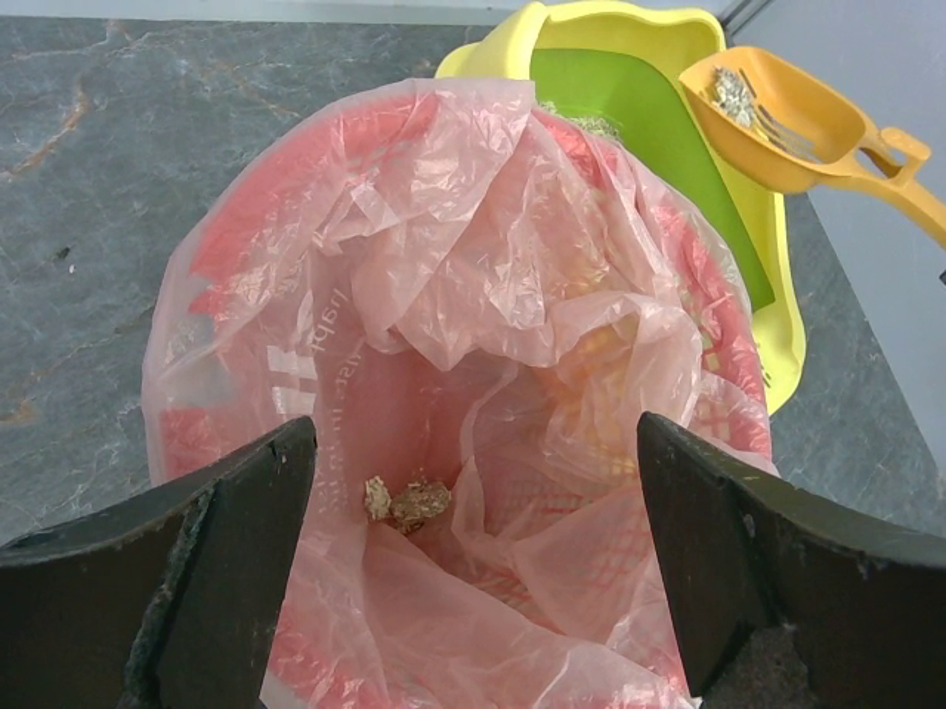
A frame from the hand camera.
The off-center distance of the bagged bin at x=445, y=273 from the gripper centerline is 13 millimetres to the left.
Lining my fingers up with the yellow litter scoop at x=776, y=124 takes a sideways move of 195 millimetres to the right.
The distance between the lens and the yellow litter scoop at x=776, y=124 is 372 millimetres.
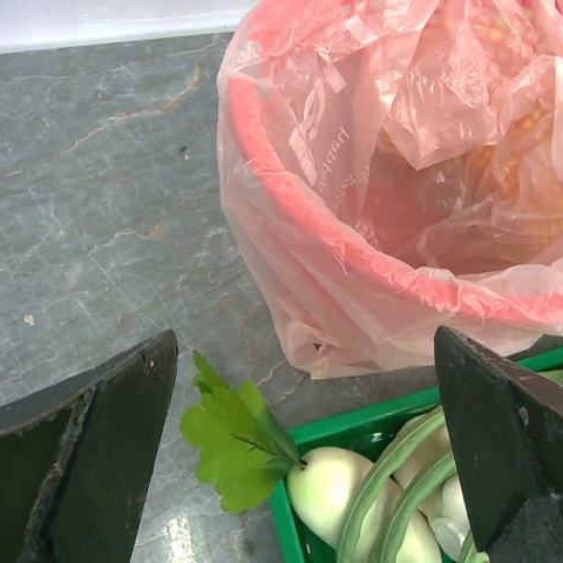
The off-center distance of the pink bag at x=456, y=163 from the gripper centerline is 113 millimetres to the right.
The distance between the lens and the pink bag at x=456, y=163 is 346 millimetres.
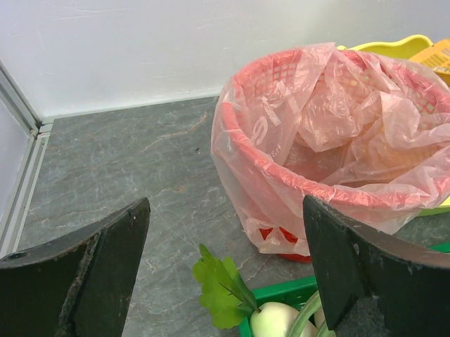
The off-center distance of the bagged bin at x=346, y=128 from the gripper centerline is 157 millimetres to the right.
The distance between the lens and the bagged bin at x=346, y=128 is 360 millimetres.
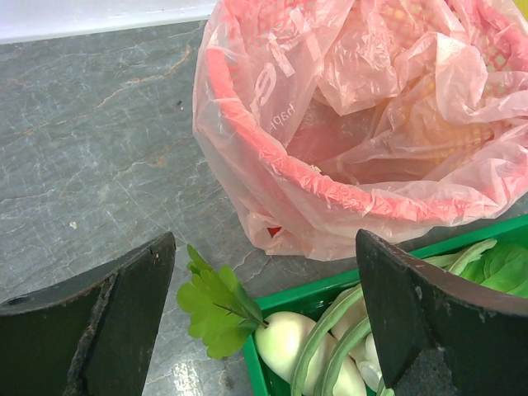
The off-center distance of the white radish at x=279, y=340 from the gripper centerline is 11 millimetres to the right.
The distance between the lens and the white radish at x=279, y=340 is 276 millimetres.
